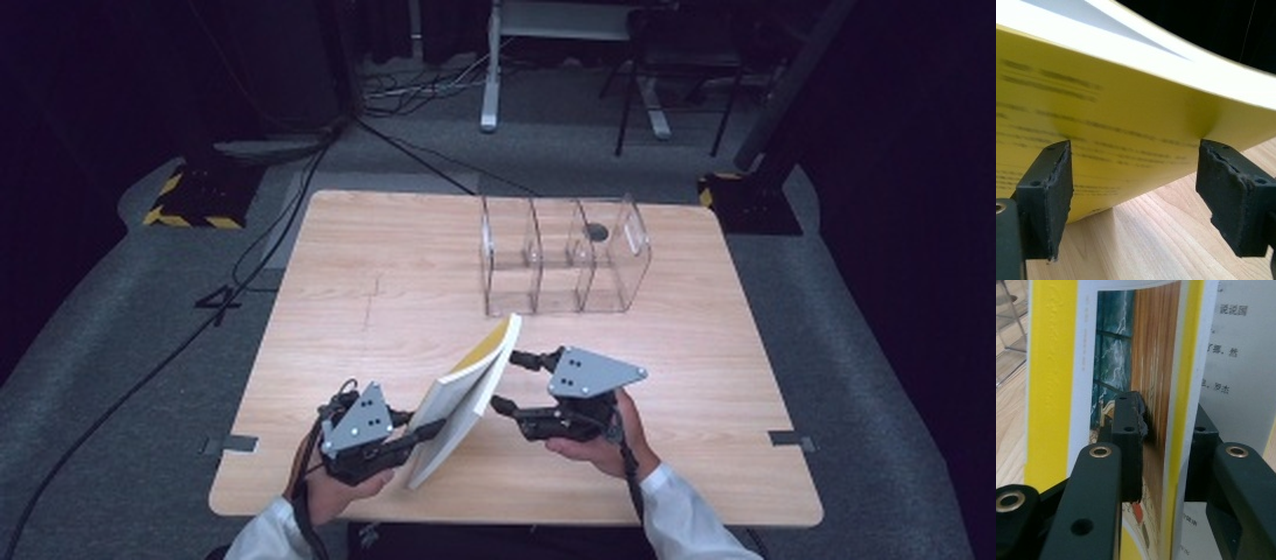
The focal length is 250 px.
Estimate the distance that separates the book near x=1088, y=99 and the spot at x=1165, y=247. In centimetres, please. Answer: They're about 20.2 cm apart.
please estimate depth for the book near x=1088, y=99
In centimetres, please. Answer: It's 10.4 cm away.
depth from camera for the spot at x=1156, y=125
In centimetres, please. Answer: Its depth is about 12.5 cm.
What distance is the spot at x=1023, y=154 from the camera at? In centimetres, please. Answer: About 12.6 cm.
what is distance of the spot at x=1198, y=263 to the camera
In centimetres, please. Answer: Estimated at 25.1 cm.
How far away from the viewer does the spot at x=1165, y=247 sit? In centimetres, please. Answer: It's about 25.6 cm away.
